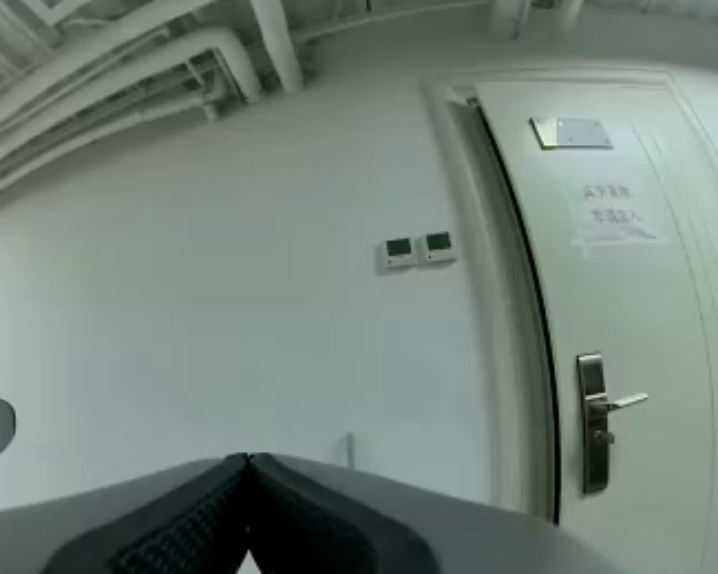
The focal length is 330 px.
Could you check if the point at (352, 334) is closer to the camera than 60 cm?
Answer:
No
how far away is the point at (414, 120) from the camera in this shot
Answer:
About 117.5 cm
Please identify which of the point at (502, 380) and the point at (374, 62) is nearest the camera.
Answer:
The point at (502, 380)
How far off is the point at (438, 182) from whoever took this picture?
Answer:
About 109.6 cm
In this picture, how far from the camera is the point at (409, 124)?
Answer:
About 117.0 cm
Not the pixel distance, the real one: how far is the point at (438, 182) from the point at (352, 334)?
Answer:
About 56.2 cm
